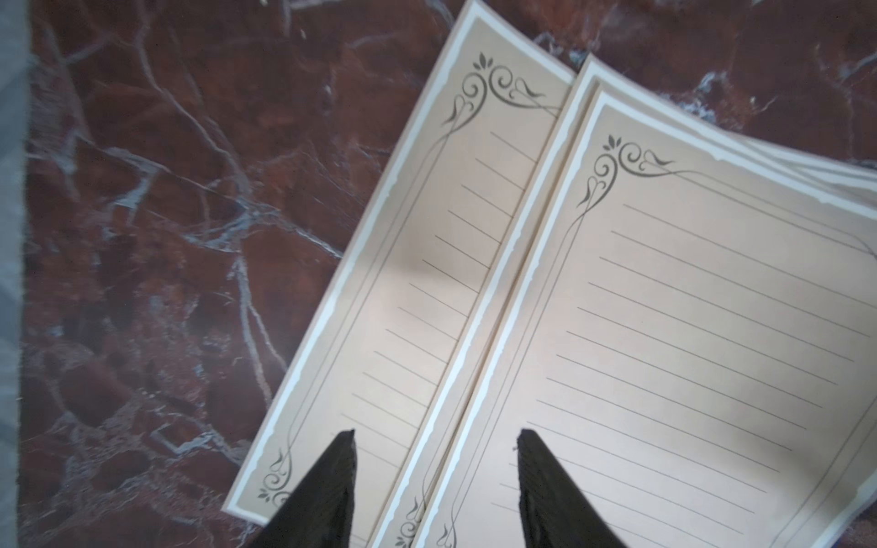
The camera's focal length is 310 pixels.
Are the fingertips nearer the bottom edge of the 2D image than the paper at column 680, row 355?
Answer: Yes
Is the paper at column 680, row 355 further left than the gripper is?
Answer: No
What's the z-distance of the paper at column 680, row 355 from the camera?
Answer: Approximately 14.7 centimetres
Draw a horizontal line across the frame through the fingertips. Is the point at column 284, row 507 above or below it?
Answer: Below
